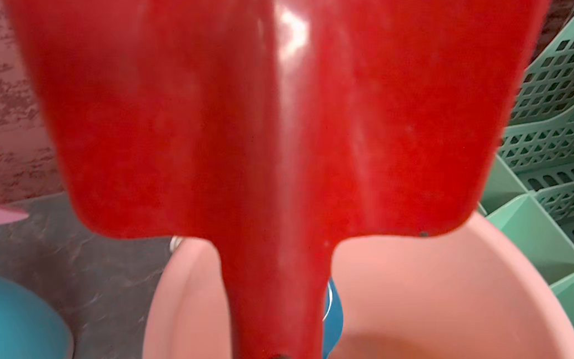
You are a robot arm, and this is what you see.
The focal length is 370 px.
Between pixel (505,293) and pixel (24,126), the greater distance from the camera belongs to pixel (24,126).
Between pixel (524,212) and pixel (294,308), the greater distance from the camera belongs to pixel (524,212).
Between pixel (59,263) and pixel (90,47), the greater distance from the camera belongs to pixel (59,263).
The distance from the camera to pixel (559,235) is 352 millimetres.
As the crow flies, pixel (294,308) to pixel (90,47) is 46 millimetres.
The distance of pixel (59,263) from pixel (24,126) is about 146 millimetres.
